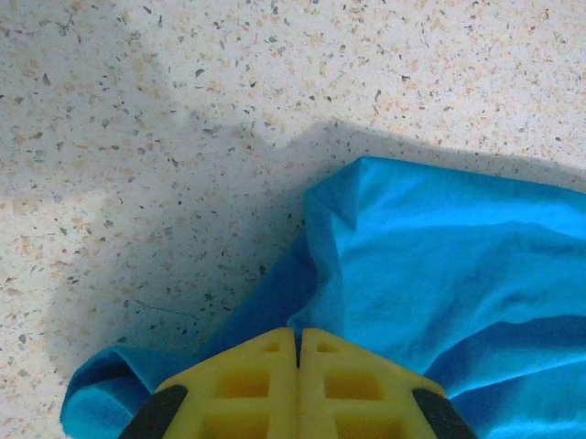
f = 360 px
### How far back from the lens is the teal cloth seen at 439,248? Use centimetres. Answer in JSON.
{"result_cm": 18.7}

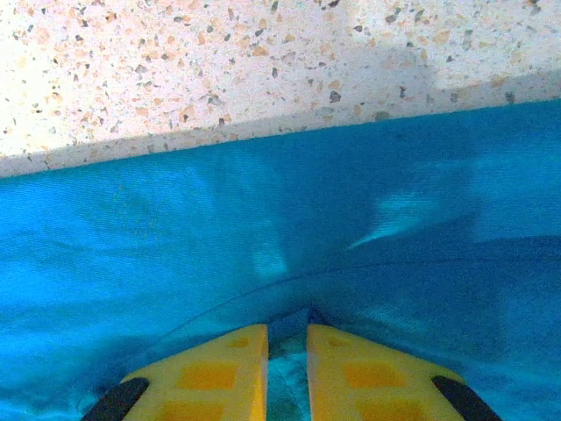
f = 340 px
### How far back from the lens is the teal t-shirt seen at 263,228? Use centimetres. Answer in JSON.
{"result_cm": 10.1}

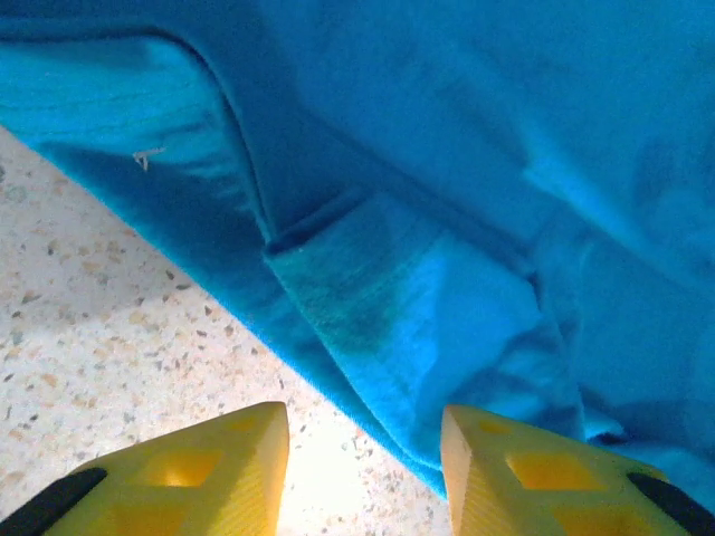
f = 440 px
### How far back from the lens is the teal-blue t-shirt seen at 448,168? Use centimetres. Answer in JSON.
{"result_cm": 13.6}

